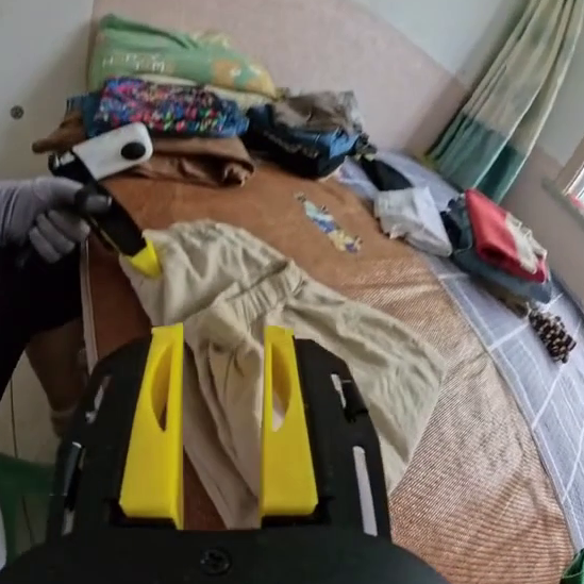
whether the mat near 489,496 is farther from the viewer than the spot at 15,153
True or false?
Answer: false
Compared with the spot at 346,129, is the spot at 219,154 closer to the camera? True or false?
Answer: true
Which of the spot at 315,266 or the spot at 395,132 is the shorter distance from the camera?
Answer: spot at 315,266
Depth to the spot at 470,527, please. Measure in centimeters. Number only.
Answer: 33.2
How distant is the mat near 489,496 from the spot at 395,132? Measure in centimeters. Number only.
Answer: 201.5
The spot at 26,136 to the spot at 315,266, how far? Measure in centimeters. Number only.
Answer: 122.7
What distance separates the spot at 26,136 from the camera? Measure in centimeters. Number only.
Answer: 81.4
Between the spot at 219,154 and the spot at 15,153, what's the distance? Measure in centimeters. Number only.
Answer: 97.1
